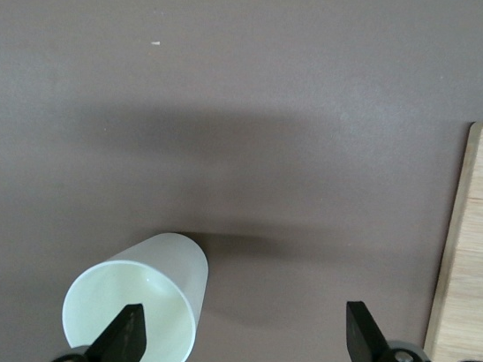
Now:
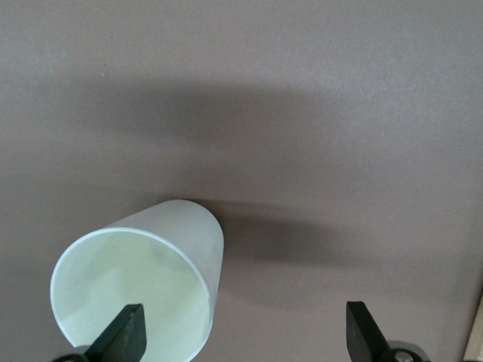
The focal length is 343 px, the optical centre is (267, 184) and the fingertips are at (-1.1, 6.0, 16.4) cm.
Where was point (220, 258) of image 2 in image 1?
[204, 284]
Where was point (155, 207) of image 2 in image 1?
[149, 240]
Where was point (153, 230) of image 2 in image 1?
[146, 261]
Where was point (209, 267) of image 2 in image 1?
[194, 291]
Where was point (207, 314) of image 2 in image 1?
[190, 332]
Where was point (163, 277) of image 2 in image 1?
[154, 301]
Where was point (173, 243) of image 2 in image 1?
[163, 271]
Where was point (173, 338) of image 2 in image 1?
[161, 352]
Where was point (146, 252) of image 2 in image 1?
[140, 281]
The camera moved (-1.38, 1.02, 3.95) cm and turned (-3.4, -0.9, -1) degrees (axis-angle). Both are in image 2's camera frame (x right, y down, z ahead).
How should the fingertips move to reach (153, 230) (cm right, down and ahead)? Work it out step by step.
Same point in image 1: (146, 261)
Lens distortion: small
Without the rotation = (146, 261) rotated by (3.4, 0.9, 1) degrees = (152, 237)
Disparity in y = 237 - 230 = 7 px, too small to triangulate
Depth ≈ 15.1 cm
Right of the camera = (x - centre x) · depth / focal length = (153 - 267) · 15.1 / 343 = -5.0 cm
Down from the camera = (y - centre y) · depth / focal length = (230 - 184) · 15.1 / 343 = 2.0 cm
Offset = (right, down, depth) - fingertips = (-5.0, 2.0, 15.1) - (-1.1, 6.0, 16.4) = (-3.9, -4.0, -1.3) cm
Between the fingers? no
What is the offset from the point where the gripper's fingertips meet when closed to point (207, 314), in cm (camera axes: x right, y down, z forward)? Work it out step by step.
Same point in image 1: (190, 332)
Lens distortion: small
Without the rotation = (190, 332) rotated by (3.4, 0.9, 1) degrees = (195, 307)
Disparity in x = 195 - 207 = -12 px
Pixels from centre = 195 - 267 = -72 px
Depth = (focal length · move right - pixels from centre · move ahead) / disparity = (343 · (-1.38) - (-72) · 3.95) / (-12) = (-473.34 - (-284.4)) / (-12) = -188.94 / (-12) = 15.7 cm
Right of the camera = (x - centre x) · depth / focal length = (207 - 267) · 15.7 / 343 = -2.7 cm
Down from the camera = (y - centre y) · depth / focal length = (314 - 184) · 15.7 / 343 = 6.0 cm
Offset = (right, down, depth) - fingertips = (-2.7, 6.0, 15.7) - (-1.1, 6.0, 16.4) = (-1.6, 0.0, -0.7) cm
Between the fingers? yes
